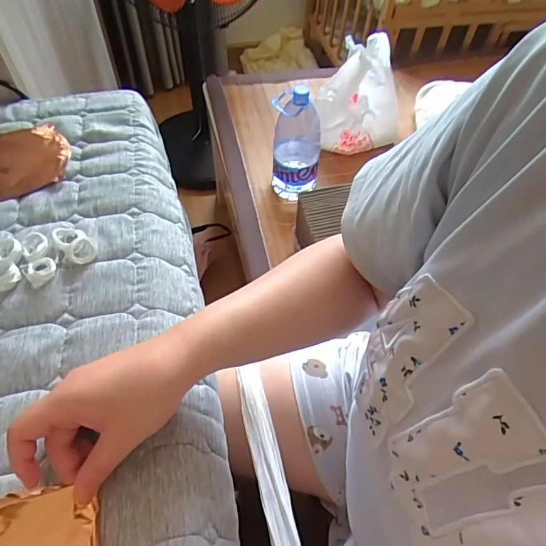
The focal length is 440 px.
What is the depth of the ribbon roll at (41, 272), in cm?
43.6
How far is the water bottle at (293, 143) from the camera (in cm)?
96.4
